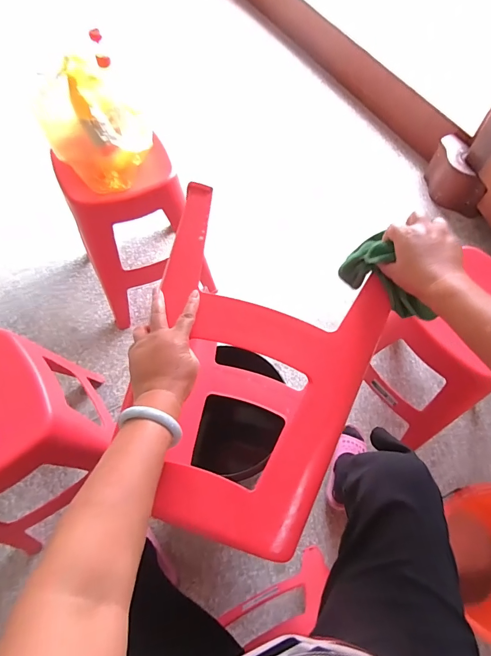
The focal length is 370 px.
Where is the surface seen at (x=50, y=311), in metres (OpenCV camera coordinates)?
(-0.648, -0.052, 1.275)

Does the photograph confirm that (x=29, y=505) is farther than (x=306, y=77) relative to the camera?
No

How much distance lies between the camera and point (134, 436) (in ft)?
1.271

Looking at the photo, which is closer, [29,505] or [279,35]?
[29,505]

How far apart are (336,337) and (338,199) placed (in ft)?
4.921

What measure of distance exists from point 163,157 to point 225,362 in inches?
21.73

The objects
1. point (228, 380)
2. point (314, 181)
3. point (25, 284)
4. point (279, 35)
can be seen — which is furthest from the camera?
point (279, 35)

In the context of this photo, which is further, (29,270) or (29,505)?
(29,270)

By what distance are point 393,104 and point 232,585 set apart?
2.023 meters

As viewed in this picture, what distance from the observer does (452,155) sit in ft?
4.818

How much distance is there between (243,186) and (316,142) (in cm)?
43.7

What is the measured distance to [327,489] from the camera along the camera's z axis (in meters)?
1.014

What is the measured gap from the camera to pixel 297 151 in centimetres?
200.0

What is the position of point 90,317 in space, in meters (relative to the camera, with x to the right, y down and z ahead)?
(-0.519, -0.030, 1.275)

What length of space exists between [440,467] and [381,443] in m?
0.440

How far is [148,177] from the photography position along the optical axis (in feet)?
3.105

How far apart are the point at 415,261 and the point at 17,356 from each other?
0.710m

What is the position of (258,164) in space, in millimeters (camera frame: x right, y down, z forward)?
(76, -857, 2016)

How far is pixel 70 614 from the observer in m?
0.250

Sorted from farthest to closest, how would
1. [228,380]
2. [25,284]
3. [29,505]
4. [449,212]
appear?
1. [449,212]
2. [25,284]
3. [29,505]
4. [228,380]

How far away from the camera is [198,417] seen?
78.0 cm

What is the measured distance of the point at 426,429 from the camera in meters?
0.883

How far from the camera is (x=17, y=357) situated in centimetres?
72.3
